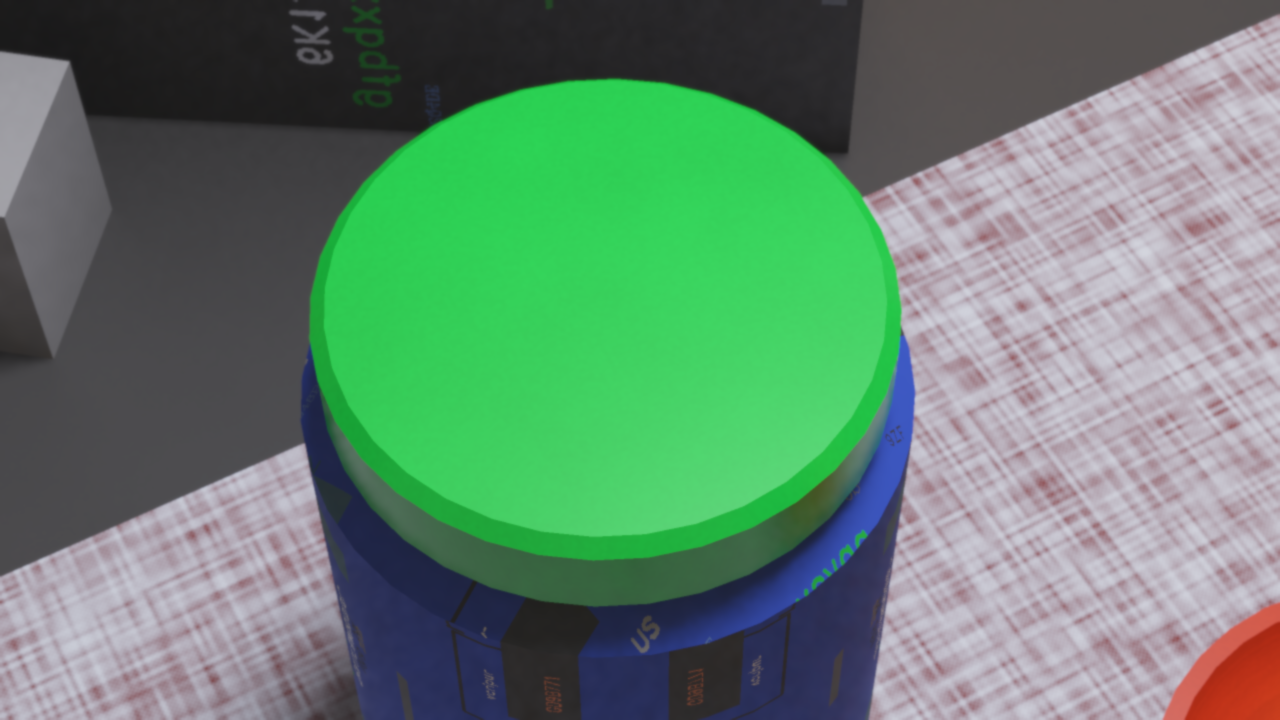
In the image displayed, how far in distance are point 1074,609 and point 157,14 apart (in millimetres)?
195

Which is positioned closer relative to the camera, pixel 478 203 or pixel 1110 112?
pixel 478 203

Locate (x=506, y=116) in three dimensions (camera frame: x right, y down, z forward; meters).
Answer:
(-0.017, -0.032, 0.328)

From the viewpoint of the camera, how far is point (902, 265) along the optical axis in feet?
1.50

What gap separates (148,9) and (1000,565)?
0.598 feet

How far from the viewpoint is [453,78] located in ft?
1.53

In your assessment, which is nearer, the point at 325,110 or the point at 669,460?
the point at 669,460

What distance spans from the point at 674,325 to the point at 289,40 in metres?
0.17

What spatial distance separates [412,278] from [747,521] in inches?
2.12

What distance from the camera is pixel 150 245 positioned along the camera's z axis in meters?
0.46

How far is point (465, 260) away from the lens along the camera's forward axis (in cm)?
31.5

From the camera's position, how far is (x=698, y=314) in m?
0.31

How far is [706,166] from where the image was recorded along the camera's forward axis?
1.061ft

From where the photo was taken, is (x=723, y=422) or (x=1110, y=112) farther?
(x=1110, y=112)

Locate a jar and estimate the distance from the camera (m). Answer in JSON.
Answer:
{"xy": [609, 416], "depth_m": 0.302}

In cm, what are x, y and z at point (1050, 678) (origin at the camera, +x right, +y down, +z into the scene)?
(6.7, 5.2, 41.1)

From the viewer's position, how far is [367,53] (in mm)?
461

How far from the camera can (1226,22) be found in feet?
1.62
